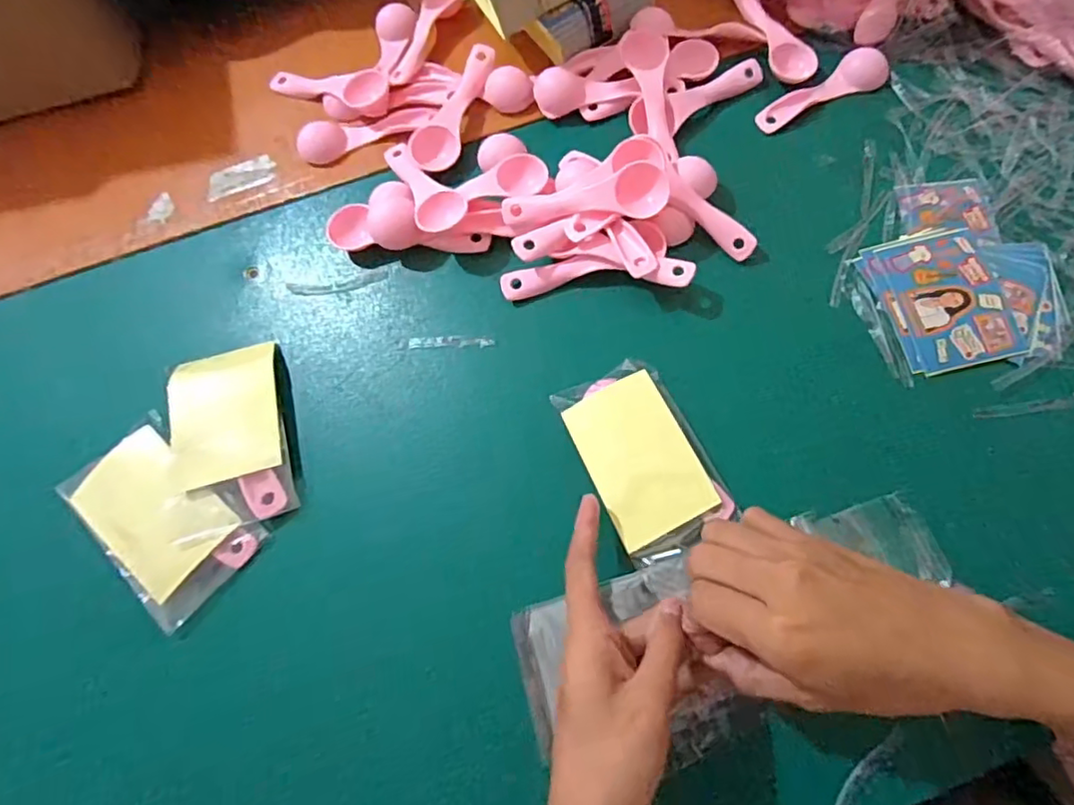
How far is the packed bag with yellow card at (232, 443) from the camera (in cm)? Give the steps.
Edge pixels: (261, 343), (259, 523)
Real size parallel to the image plane ≈ 11.2 cm
Size in the image = √((261 - 259)² + (523 - 343)²) = 180 px
Focal length ≈ 600 px
Depth = focal length · real size / size in the image = 600 · 11.2 / 180 = 37.3 cm
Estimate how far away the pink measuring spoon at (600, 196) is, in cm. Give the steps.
Edge pixels: (504, 221), (669, 184)
Real size parallel to the image plane ≈ 11.3 cm
Size in the image = √((669 - 504)² + (221 - 184)²) = 169 px
Depth = focal length · real size / size in the image = 600 · 11.3 / 169 = 40.1 cm
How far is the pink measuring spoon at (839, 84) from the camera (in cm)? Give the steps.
Edge pixels: (755, 117), (887, 61)
Real size parallel to the image plane ≈ 11.0 cm
Size in the image = √((887 - 755)² + (117 - 61)²) = 143 px
Depth = focal length · real size / size in the image = 600 · 11.0 / 143 = 46.2 cm
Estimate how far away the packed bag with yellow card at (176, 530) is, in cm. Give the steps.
Edge pixels: (88, 464), (214, 594)
Real size parallel to the image plane ≈ 10.9 cm
Size in the image = √((214 - 88)² + (594 - 464)²) = 181 px
Depth = focal length · real size / size in the image = 600 · 10.9 / 181 = 36.1 cm
